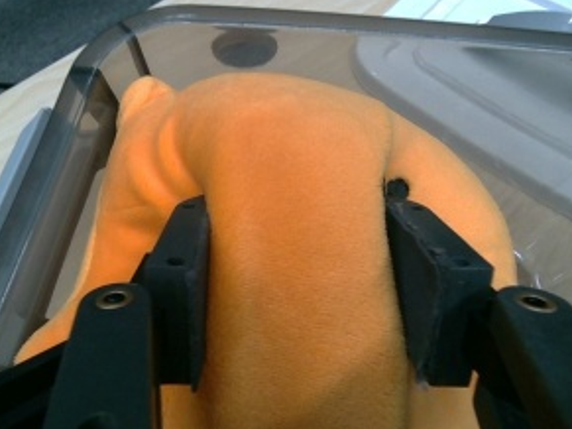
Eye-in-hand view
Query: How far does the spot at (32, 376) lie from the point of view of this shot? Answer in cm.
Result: Its depth is about 6.2 cm.
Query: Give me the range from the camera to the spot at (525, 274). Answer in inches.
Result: Roughly 9.8 in from the viewpoint.
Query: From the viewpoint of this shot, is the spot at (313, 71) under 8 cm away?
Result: No
